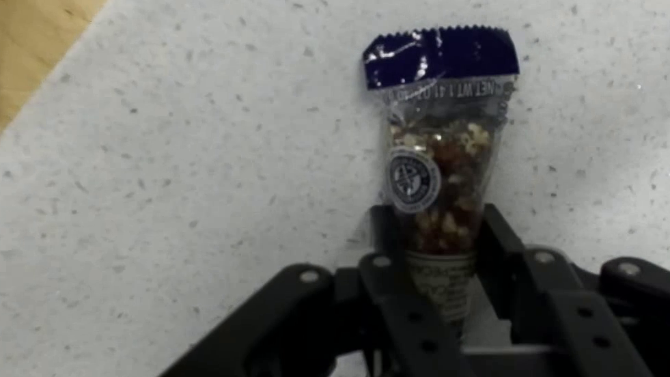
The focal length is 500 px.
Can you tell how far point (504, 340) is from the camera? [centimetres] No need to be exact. 19 centimetres or so.
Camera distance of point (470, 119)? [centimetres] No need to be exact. It's about 14 centimetres away.
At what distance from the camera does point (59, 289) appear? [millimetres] 177 millimetres from the camera.
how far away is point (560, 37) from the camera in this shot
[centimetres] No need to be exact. Approximately 16 centimetres.
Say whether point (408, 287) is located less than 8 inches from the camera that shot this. Yes
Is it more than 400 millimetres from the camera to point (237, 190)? No
